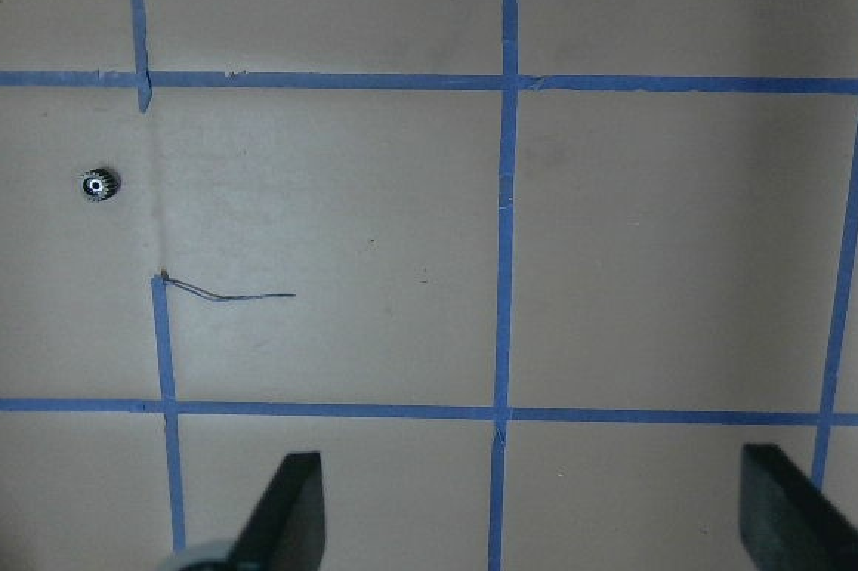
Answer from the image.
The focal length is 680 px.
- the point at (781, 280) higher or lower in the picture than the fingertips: Higher.
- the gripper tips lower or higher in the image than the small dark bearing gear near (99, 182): Lower.
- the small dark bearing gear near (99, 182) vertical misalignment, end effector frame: Up 5.2 cm.
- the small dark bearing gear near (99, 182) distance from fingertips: 42.1 cm.
